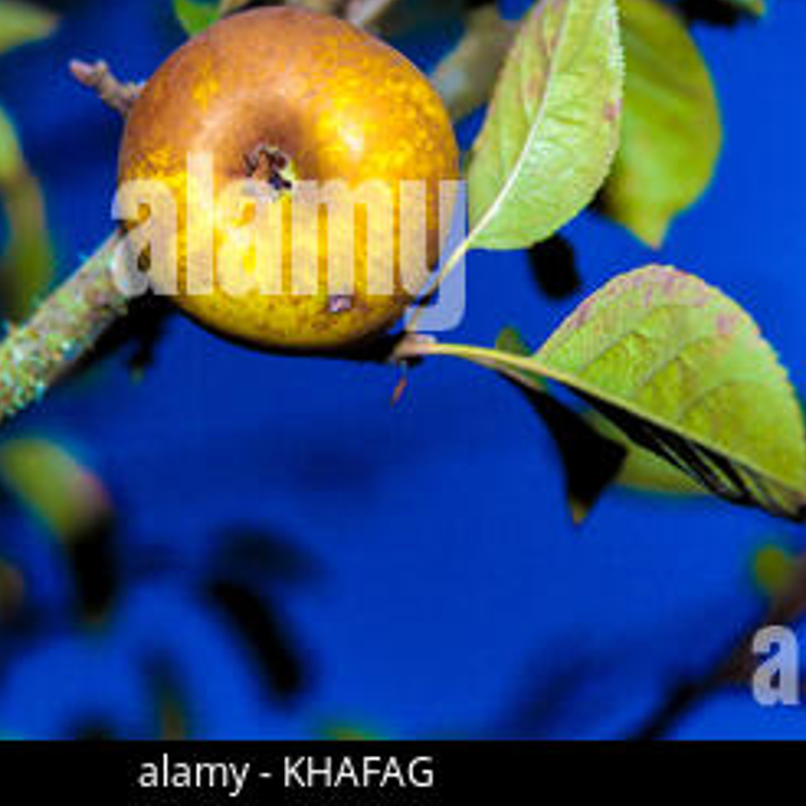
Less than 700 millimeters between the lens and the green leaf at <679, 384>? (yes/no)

yes

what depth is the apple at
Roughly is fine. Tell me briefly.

About 326 millimeters.

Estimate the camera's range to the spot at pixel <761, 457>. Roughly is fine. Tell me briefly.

Approximately 313 millimeters.

